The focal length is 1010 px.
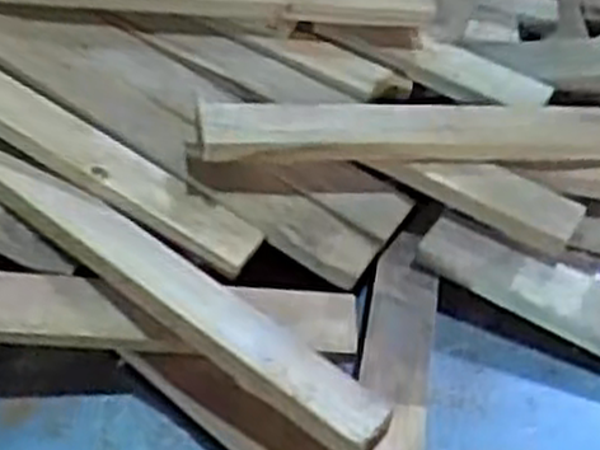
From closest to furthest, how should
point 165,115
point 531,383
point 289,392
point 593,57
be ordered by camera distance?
point 289,392 → point 531,383 → point 165,115 → point 593,57

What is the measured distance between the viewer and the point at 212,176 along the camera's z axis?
2.753 ft

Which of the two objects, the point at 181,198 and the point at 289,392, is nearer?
the point at 289,392

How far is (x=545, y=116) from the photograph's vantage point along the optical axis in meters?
0.922

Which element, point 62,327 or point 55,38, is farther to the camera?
point 55,38

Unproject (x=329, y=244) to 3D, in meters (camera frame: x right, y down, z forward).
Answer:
(0.025, 0.016, 0.847)

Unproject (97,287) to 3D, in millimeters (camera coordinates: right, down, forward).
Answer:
(-157, 49, 769)

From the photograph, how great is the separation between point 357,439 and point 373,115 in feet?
0.993

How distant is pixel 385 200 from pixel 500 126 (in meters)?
0.120

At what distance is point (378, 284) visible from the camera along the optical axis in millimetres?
822

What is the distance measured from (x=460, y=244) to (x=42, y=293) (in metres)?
0.339

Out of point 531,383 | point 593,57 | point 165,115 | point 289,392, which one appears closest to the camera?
point 289,392

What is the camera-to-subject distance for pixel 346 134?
85.7cm

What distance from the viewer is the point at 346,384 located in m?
0.728

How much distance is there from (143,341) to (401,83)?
380mm

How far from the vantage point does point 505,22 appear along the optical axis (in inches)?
41.77

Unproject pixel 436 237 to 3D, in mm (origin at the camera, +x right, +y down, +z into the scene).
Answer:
(112, 10, 842)

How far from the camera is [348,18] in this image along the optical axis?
3.211ft

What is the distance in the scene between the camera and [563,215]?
0.871 meters

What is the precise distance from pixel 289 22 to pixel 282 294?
0.303 metres

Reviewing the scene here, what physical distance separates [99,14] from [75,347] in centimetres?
33.6

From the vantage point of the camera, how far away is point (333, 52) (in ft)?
3.166

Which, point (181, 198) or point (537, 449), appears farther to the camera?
point (181, 198)
